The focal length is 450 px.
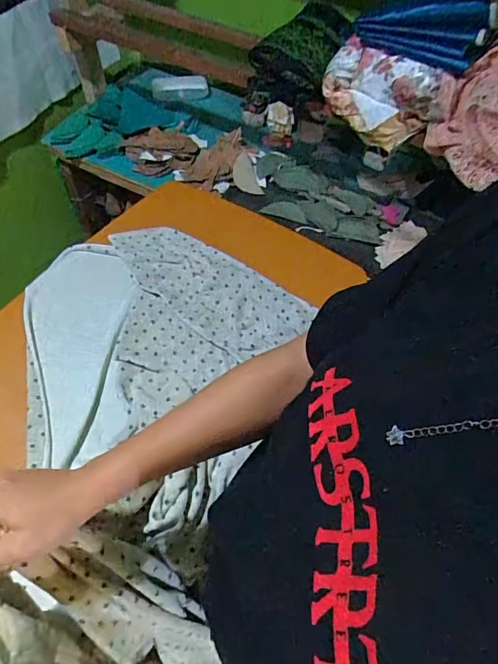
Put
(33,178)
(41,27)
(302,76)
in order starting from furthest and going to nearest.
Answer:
(33,178), (41,27), (302,76)

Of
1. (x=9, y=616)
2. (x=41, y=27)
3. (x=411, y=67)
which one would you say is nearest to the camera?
(x=9, y=616)

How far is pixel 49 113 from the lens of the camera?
118.8 centimetres

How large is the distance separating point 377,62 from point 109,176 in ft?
2.167

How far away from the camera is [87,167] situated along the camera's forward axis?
108.6 cm

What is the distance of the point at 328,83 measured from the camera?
2.475 feet

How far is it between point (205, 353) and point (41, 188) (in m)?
0.825

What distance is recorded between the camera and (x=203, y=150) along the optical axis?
43.39 inches

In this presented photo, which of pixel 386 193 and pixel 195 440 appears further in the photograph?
pixel 386 193

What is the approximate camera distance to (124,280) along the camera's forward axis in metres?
0.769

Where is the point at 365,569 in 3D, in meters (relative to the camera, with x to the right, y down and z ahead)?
(0.053, 0.109, 0.206)

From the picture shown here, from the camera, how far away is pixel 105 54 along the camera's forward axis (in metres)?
1.094

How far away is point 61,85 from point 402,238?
3.000ft

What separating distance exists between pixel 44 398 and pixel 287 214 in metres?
0.634

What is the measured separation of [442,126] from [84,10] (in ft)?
2.696

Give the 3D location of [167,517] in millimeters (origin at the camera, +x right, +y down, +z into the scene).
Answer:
(-96, 220, 533)

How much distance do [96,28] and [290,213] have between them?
23.85 inches

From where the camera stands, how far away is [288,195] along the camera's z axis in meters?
1.034

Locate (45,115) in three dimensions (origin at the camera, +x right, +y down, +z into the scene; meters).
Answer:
(-0.536, -0.571, 1.187)

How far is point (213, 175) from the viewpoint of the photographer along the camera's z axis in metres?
1.054

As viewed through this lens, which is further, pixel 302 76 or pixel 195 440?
pixel 302 76

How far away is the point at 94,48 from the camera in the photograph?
3.475 feet

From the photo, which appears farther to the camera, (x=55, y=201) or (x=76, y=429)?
(x=55, y=201)
